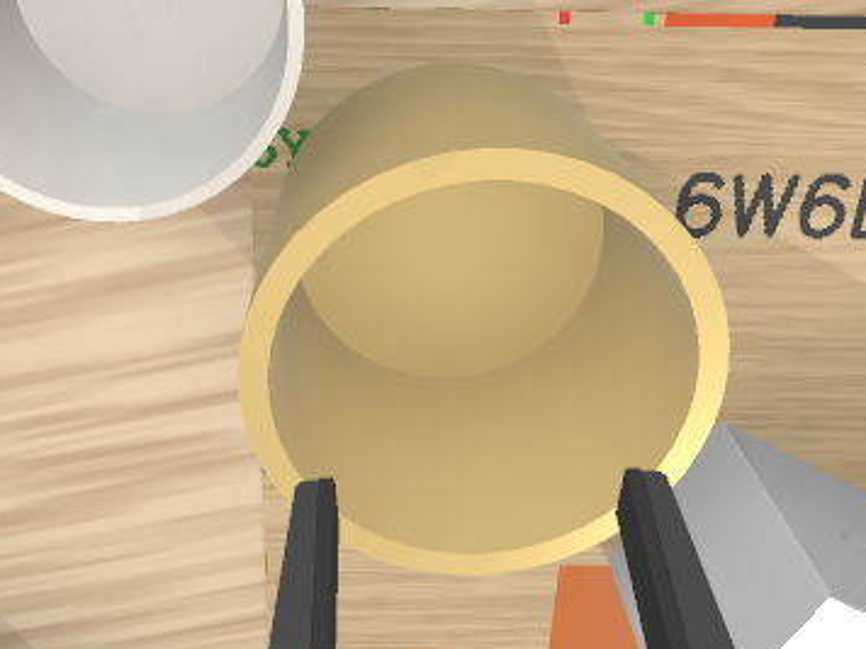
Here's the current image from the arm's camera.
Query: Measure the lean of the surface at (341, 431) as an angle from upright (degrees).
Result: About 1 degree
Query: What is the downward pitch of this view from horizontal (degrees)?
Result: About 62 degrees
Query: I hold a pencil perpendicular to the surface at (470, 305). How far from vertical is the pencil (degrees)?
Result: About 0 degrees
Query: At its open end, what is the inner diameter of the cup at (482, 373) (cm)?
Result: About 6.7 centimeters
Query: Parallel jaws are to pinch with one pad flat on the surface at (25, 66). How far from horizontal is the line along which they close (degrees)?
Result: About 7 degrees
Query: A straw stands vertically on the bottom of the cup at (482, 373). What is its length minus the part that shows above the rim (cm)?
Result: About 5.8 centimeters
